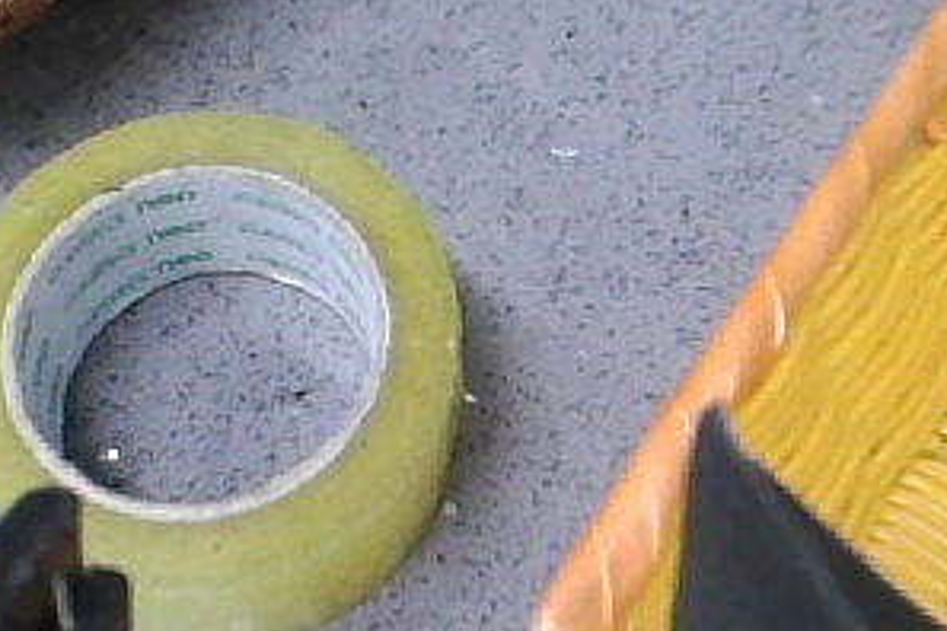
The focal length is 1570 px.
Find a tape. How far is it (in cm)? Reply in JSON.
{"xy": [154, 205], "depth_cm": 35.6}
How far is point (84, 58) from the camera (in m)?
0.422
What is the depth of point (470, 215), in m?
0.395
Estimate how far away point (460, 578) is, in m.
0.348
